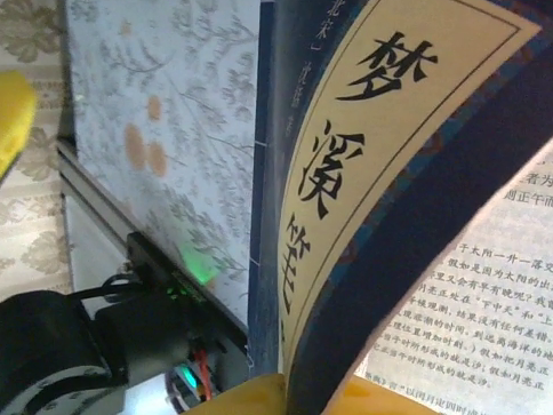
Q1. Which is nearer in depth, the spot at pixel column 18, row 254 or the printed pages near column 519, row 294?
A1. printed pages near column 519, row 294

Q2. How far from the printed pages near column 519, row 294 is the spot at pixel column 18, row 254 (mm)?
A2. 598

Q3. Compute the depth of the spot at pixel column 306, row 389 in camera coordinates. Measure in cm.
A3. 6.3

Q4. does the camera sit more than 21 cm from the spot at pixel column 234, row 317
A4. Yes.

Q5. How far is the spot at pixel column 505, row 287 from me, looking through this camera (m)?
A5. 0.158

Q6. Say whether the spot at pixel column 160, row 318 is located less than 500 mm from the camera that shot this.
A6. Yes.

